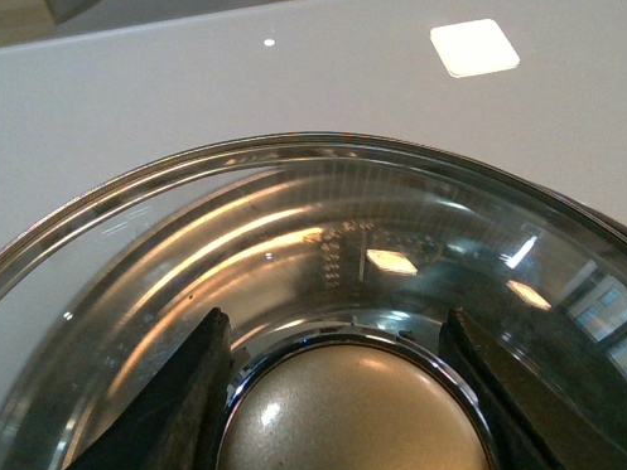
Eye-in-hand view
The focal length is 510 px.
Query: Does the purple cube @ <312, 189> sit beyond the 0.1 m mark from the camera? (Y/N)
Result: No purple cube in view.
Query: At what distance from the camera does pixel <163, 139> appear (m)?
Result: Approx. 0.412 m.
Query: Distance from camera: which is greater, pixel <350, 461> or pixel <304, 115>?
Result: Pixel <304, 115>.
